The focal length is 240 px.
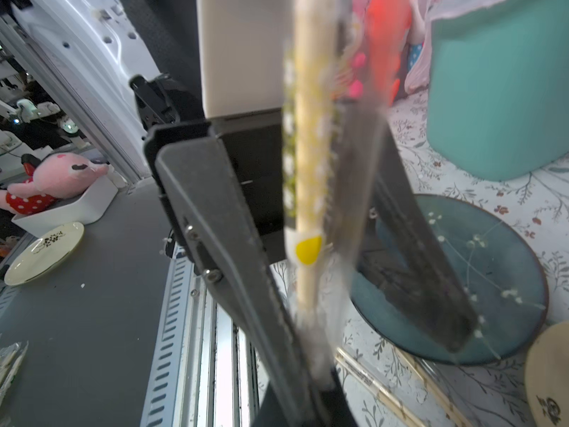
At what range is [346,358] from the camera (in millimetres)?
262

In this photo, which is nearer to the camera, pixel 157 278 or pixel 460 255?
pixel 460 255

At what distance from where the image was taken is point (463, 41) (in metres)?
0.285

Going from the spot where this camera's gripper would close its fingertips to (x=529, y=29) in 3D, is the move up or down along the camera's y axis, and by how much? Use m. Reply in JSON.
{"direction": "up", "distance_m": 0.226}

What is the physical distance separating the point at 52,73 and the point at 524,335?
861mm

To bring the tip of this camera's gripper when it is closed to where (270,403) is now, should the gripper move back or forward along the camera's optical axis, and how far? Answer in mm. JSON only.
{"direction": "back", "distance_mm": 32}

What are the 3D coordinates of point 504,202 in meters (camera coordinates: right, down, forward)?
(0.326, -0.016, 0.325)

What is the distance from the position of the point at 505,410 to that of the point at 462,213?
0.206 meters

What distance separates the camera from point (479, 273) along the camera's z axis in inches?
10.47

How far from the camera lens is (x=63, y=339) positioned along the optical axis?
0.404m

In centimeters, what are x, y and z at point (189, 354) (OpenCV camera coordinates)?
(-12.1, 17.0, 32.3)

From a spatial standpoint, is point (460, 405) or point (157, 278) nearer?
point (460, 405)

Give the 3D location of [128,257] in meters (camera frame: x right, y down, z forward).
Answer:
(-0.301, 0.080, 0.493)

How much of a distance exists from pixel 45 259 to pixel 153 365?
0.438m

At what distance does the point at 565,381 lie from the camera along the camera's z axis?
193 mm

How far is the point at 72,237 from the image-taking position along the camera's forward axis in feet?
1.893

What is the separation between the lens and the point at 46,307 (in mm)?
464

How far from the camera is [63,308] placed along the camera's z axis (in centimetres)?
45.1

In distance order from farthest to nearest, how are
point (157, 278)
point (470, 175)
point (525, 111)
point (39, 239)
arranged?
point (39, 239), point (157, 278), point (470, 175), point (525, 111)

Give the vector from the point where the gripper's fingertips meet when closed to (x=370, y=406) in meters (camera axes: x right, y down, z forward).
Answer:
(0.076, 0.127, 0.134)

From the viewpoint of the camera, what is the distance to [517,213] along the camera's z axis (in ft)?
1.009

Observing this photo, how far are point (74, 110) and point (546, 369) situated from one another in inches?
34.53

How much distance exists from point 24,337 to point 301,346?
0.581 metres

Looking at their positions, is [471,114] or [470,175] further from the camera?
[470,175]

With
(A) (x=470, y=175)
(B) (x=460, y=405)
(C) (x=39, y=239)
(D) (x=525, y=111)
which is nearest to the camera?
(B) (x=460, y=405)

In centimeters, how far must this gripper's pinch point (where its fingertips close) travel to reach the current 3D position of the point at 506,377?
24.9

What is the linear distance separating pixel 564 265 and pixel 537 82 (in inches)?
7.85
